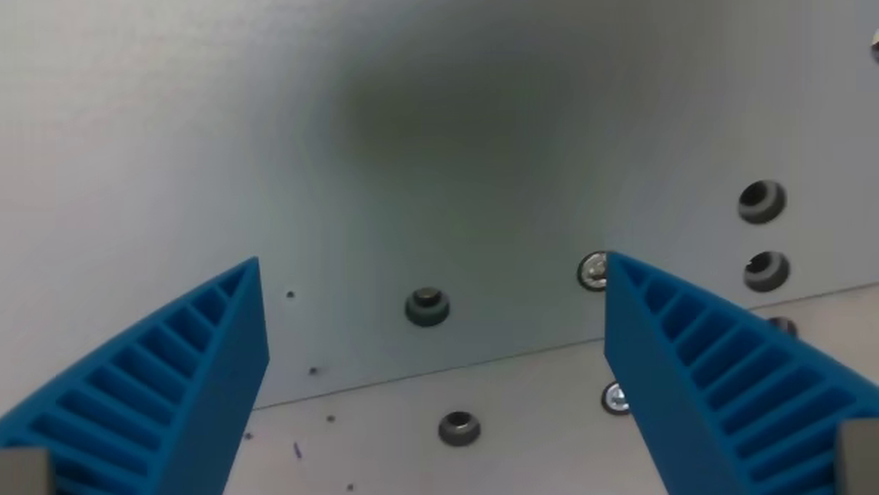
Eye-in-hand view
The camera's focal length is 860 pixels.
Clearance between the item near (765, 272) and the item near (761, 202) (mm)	13
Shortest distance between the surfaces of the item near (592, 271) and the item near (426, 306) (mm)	53
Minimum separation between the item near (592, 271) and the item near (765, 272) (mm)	55
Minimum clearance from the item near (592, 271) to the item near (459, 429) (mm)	76
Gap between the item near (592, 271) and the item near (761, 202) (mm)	53
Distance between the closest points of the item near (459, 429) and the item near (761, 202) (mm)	138
